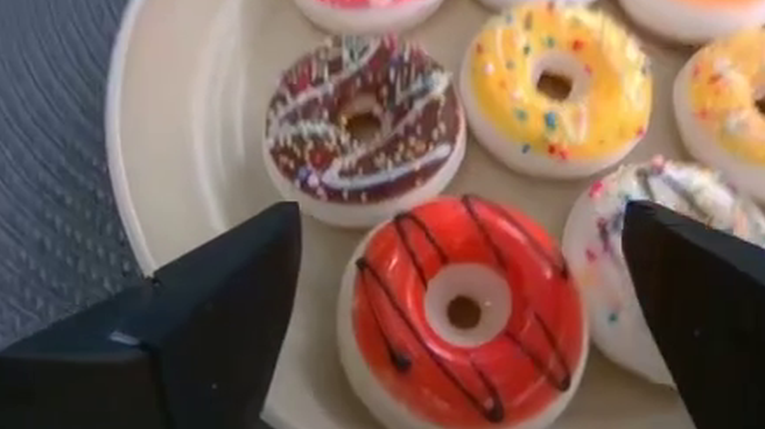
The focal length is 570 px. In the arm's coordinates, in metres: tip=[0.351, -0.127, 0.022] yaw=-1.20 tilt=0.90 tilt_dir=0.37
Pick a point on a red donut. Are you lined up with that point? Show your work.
Red donut: at (466, 382)
Going straight down, the gripper lands at: (474, 242)
Error right in the picture ≈ -0.003 m
Error up in the picture ≈ -0.026 m
Picture right, in the arm's axes = (cos(yaw), sin(yaw)) = (cos(-1.20), sin(-1.20)) = (0.362, -0.932)
Picture up, in the arm's axes = (-sin(yaw), cos(yaw)) = (0.932, 0.362)
Move = error right × picture right + error up × picture up = -0.003 × (0.362, -0.932) + (-0.026) × (0.932, 0.362) = (-0.025, -0.007) m
Target = tip + move = (0.351, -0.127) + (-0.025, -0.007) = (0.326, -0.134) m
Distance to move = √((-0.025)² + (-0.007)²) = 0.026 m
Lined up (within 0.02 m)? 0.026 ≥ 0.02, so no
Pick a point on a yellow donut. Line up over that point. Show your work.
Yellow donut: at (559, 135)
Going straight down, the gripper lands at: (474, 242)
Error right in the picture ≈ 0.022 m
Error up in the picture ≈ 0.029 m
Picture right, in the arm's axes = (cos(yaw), sin(yaw)) = (cos(-1.20), sin(-1.20)) = (0.362, -0.932)
Picture up, in the arm's axes = (-sin(yaw), cos(yaw)) = (0.932, 0.362)
Move = error right × picture right + error up × picture up = 0.022 × (0.362, -0.932) + 0.029 × (0.932, 0.362) = (0.035, -0.010) m
Target = tip + move = (0.351, -0.127) + (0.035, -0.010) = (0.386, -0.137) m
Distance to move = √(0.035² + (-0.010)²) = 0.036 m
Lined up before the move (within 0.02 m)? 0.036 ≥ 0.02, so no
